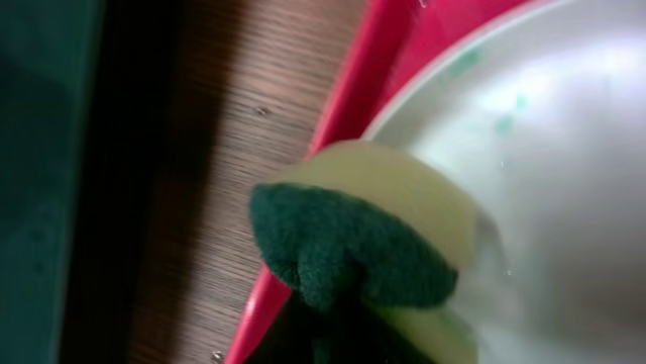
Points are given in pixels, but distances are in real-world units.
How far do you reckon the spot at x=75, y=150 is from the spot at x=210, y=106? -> 6.7 centimetres
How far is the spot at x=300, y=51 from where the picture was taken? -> 12.2 centimetres
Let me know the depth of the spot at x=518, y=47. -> 10.0 centimetres
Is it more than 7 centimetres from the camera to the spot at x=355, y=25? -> yep
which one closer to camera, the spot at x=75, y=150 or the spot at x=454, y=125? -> the spot at x=454, y=125
